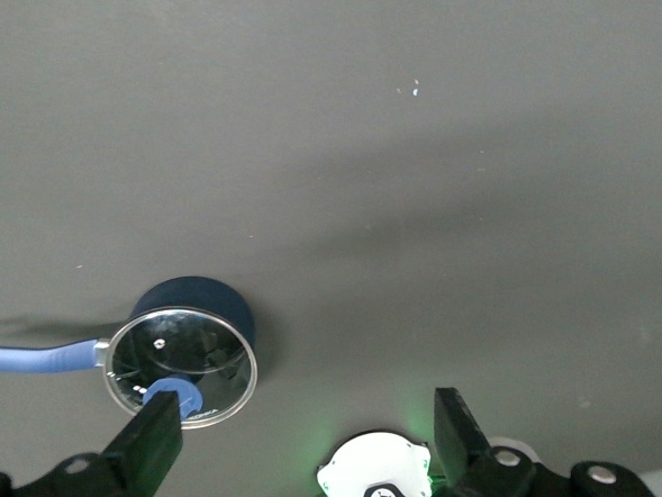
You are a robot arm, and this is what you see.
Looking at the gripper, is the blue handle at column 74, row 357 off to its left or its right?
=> left
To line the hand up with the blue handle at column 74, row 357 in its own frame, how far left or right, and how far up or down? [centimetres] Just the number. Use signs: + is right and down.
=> [-29.3, 8.8]
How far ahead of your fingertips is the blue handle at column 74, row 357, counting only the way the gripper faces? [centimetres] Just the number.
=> 32.9
